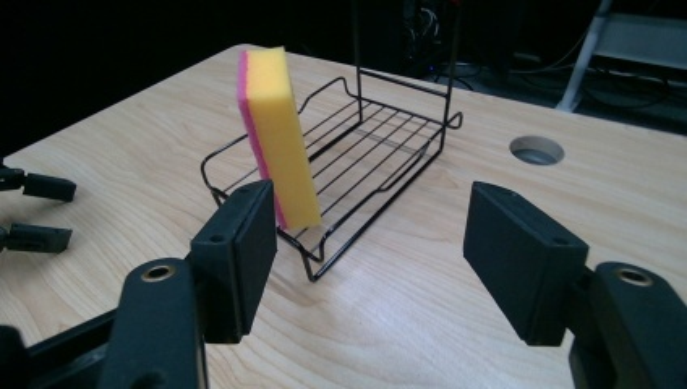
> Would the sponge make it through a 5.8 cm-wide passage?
yes
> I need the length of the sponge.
12.2 cm
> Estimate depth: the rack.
39.2 cm
